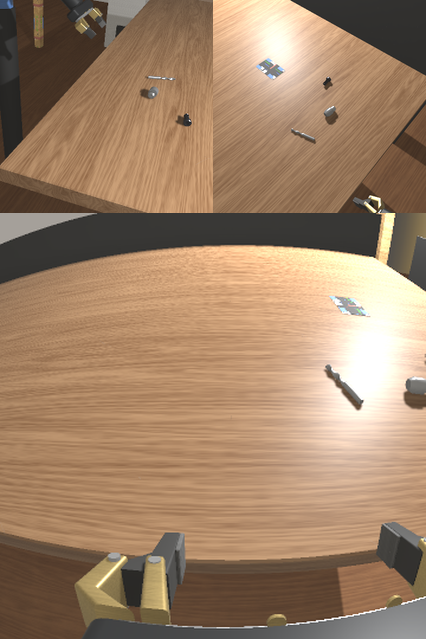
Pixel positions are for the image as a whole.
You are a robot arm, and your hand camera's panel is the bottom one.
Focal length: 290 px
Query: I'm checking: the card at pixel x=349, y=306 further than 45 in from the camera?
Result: nope
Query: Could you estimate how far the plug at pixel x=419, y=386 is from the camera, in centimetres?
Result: 27.0 cm
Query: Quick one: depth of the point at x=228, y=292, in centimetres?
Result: 50.7 cm
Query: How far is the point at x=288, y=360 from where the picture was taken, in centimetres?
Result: 33.4 cm
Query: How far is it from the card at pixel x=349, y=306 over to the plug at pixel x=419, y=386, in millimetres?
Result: 261 mm
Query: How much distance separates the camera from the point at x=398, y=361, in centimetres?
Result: 33.2 cm
